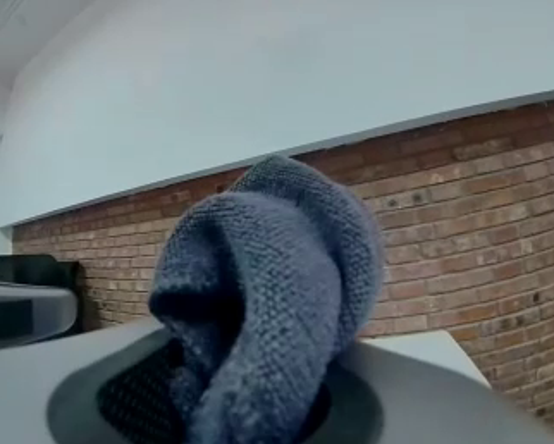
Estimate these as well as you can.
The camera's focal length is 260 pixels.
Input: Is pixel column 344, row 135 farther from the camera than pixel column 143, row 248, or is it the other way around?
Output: pixel column 143, row 248
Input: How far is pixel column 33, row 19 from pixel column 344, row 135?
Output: about 2.8 m
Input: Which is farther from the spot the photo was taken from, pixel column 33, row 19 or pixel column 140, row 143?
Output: pixel column 33, row 19
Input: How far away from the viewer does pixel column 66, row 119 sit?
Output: about 1.3 m
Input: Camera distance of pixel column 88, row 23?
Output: about 1.3 m
